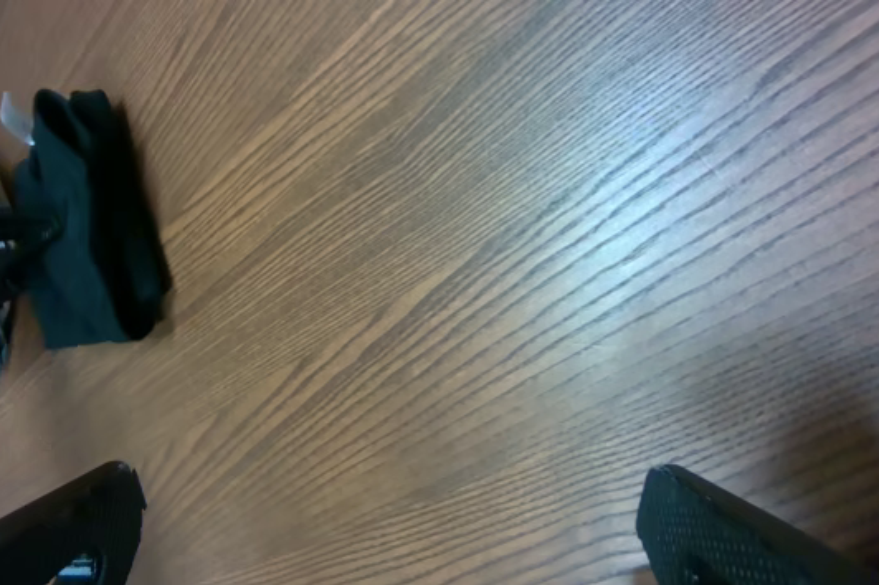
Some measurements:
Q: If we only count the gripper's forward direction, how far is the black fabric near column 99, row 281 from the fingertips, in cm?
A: 33.9 cm.
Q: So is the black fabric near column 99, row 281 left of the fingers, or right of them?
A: Left.
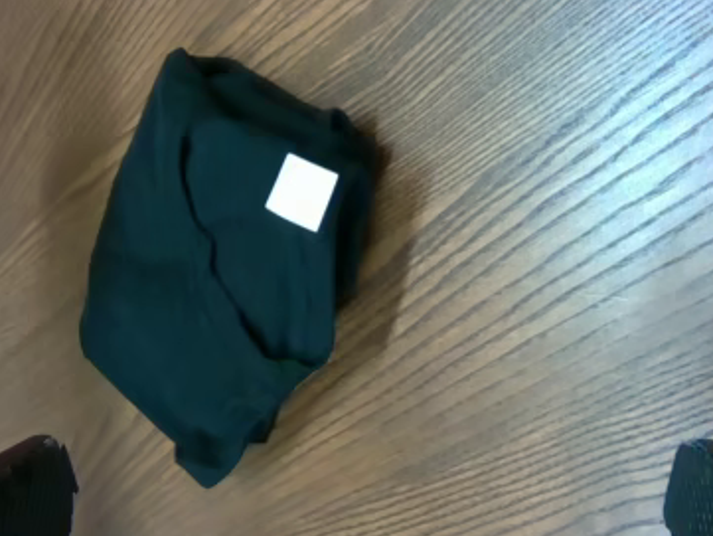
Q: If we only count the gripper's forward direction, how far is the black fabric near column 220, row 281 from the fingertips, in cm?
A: 25.7 cm.
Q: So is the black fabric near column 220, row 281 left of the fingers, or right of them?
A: Left.
